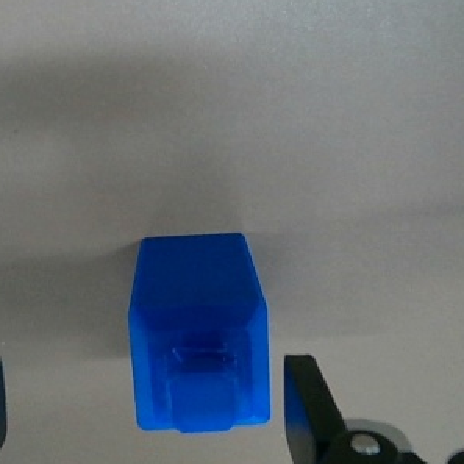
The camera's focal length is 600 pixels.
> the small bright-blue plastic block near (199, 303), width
4.4 centimeters
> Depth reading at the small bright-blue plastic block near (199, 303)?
19.5 centimeters
